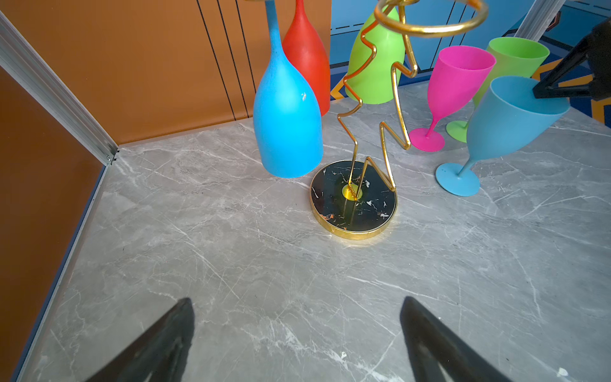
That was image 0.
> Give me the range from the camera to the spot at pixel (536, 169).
41.7 cm
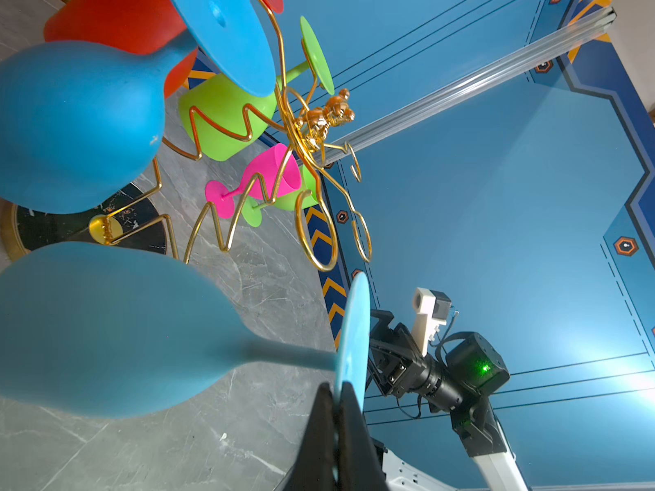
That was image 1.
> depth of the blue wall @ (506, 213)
75.0 cm
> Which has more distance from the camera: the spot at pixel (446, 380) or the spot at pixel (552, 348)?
The spot at pixel (552, 348)
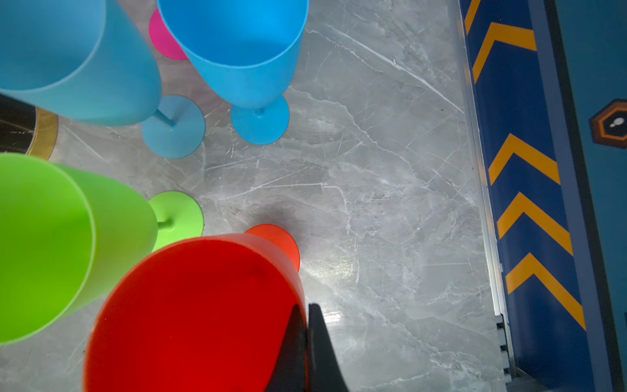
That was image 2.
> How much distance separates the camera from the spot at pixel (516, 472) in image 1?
42.4 cm
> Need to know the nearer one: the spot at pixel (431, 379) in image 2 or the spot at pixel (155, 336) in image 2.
The spot at pixel (155, 336) in image 2
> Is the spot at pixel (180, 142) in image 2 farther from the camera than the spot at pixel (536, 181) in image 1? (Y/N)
N
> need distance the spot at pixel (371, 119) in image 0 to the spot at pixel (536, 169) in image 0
33.2 cm
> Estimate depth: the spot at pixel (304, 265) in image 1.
81.2 cm
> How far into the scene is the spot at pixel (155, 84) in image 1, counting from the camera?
15.2 cm
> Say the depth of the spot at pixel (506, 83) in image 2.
32.8 cm
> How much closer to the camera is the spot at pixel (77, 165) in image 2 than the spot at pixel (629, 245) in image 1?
37.8 cm
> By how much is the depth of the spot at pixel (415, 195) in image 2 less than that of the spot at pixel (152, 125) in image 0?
26.4 cm
